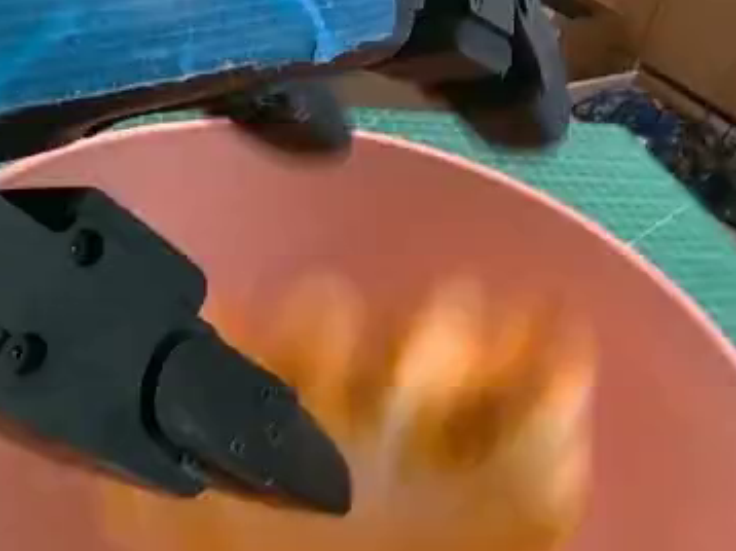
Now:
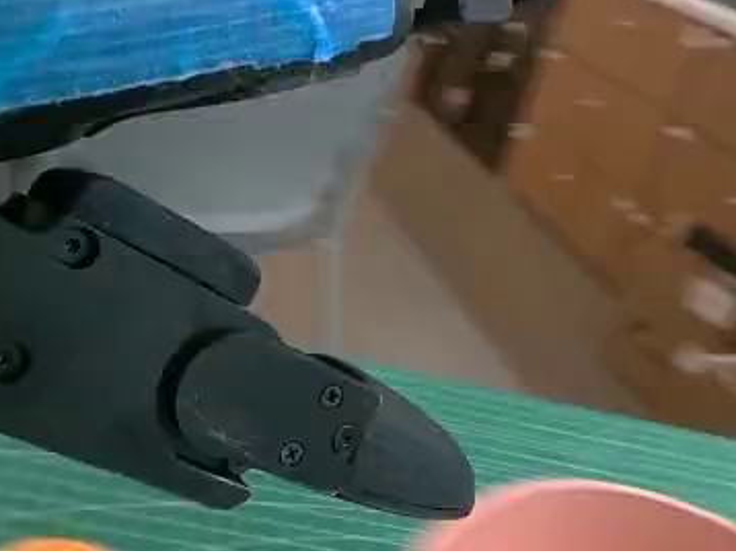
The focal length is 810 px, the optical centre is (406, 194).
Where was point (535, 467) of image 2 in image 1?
hidden
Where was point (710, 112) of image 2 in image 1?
out of view
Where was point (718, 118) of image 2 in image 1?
out of view
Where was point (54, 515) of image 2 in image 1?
out of view
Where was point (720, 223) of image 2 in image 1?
out of view
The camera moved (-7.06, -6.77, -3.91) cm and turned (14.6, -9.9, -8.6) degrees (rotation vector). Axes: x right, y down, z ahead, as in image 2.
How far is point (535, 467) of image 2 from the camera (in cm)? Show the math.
In image 1: hidden, so can't triangulate
Depth by eye ≈ 43.0 cm
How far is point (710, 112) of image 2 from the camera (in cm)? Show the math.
In image 1: out of view, so can't triangulate
Depth by eye ≈ 204.5 cm
